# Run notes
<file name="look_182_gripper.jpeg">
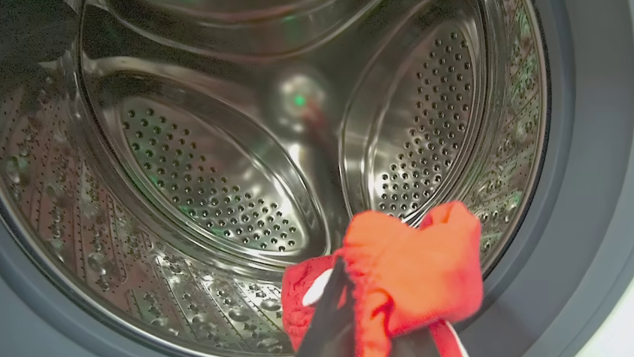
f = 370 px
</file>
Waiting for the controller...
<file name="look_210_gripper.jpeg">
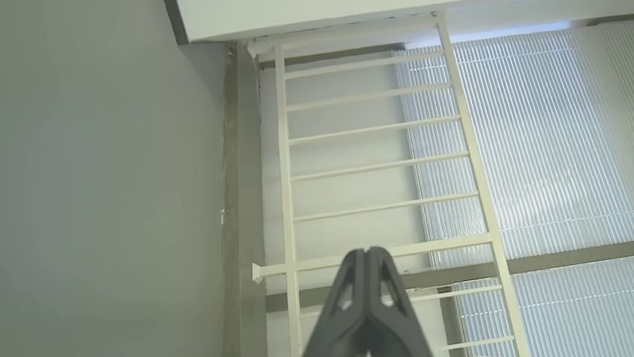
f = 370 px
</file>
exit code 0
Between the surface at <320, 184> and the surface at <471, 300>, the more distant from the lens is the surface at <320, 184>.
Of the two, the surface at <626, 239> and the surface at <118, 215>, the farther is the surface at <626, 239>.
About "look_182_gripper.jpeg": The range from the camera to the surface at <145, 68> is 418 millimetres.
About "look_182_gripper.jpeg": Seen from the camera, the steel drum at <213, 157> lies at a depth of 453 millimetres.
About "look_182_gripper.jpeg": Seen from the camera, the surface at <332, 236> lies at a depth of 467 millimetres.
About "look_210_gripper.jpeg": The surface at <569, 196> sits 1119 millimetres from the camera.
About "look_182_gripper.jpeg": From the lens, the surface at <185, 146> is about 451 millimetres away.
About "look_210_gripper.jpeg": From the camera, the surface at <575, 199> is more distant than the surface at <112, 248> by 252 millimetres.
